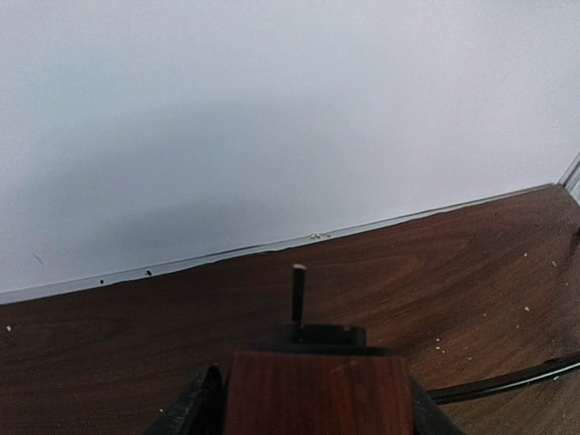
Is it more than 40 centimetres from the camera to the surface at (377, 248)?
No.
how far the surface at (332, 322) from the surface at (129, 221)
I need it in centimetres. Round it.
20 centimetres.
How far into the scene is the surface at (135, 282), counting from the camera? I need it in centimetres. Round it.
27 centimetres.
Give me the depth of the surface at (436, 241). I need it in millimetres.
334 millimetres.
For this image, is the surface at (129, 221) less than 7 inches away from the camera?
No.
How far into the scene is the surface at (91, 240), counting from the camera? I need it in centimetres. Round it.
24 centimetres.
